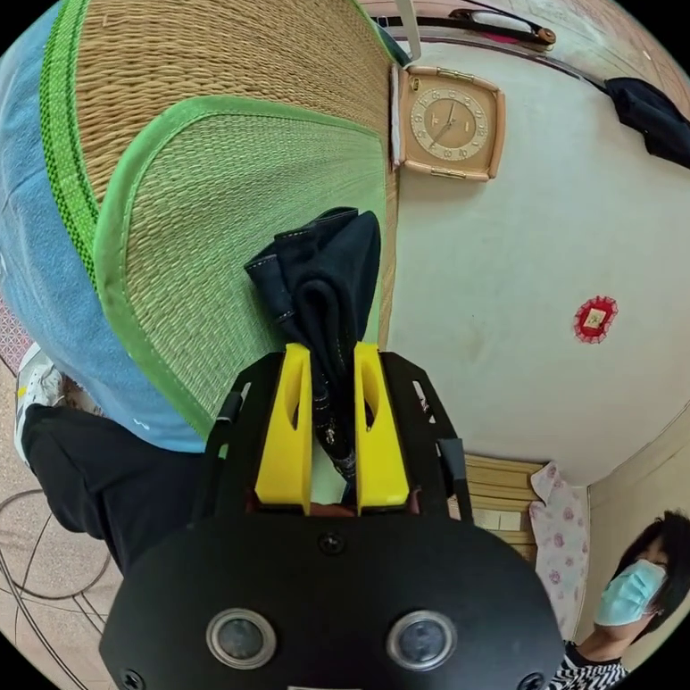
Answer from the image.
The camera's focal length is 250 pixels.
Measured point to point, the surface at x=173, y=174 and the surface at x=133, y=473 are 28 centimetres apart.
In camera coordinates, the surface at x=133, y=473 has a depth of 18 centimetres.
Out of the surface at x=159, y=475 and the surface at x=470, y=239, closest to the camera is the surface at x=159, y=475.
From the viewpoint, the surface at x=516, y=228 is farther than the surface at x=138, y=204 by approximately 83 centimetres.
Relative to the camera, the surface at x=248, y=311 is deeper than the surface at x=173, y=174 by 12 centimetres.
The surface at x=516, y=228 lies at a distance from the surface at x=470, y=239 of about 23 centimetres.
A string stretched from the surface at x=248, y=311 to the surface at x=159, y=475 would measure 20 centimetres.
